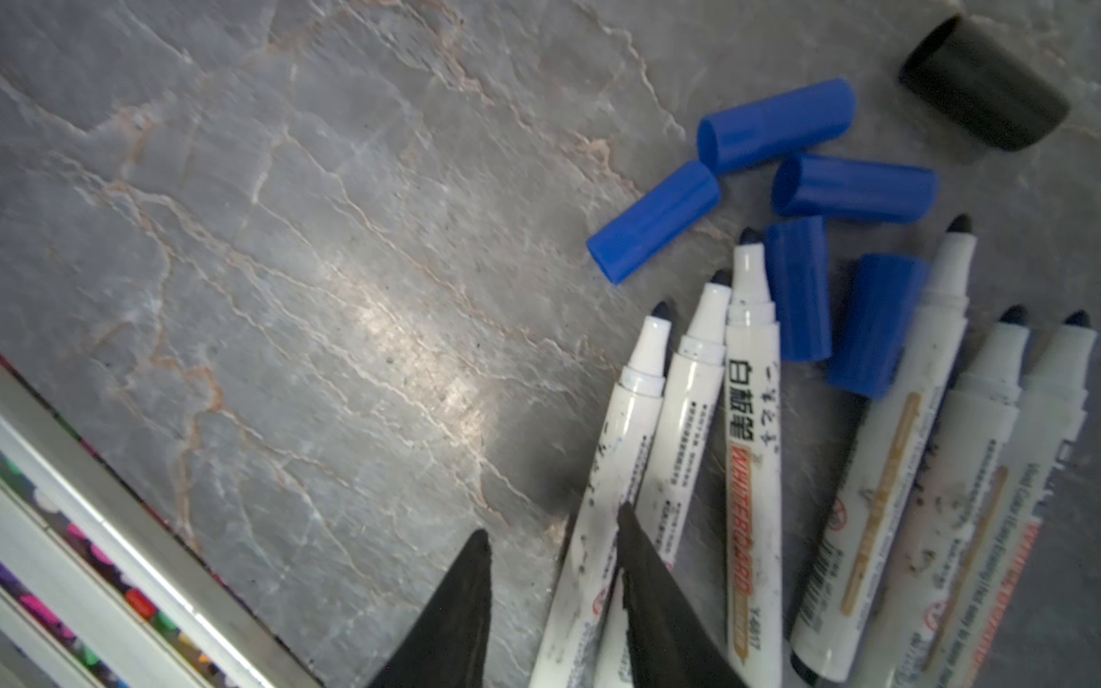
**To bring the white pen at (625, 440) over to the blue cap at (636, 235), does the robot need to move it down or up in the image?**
up

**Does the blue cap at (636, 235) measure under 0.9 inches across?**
yes

